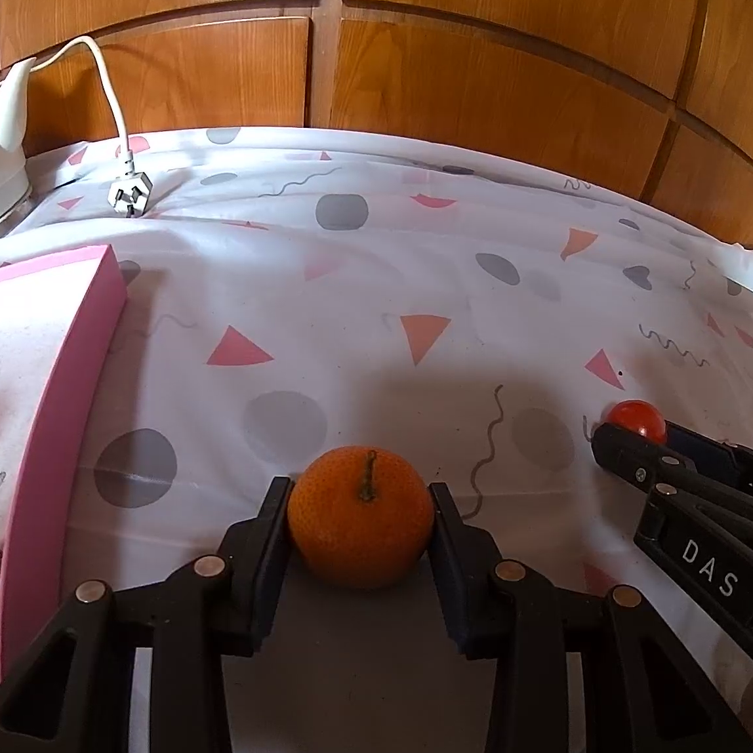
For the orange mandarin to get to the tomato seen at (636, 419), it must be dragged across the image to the right.
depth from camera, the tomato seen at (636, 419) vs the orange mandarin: farther
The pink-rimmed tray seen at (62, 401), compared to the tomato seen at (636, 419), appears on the left side in the image.
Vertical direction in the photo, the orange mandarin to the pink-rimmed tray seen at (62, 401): up.
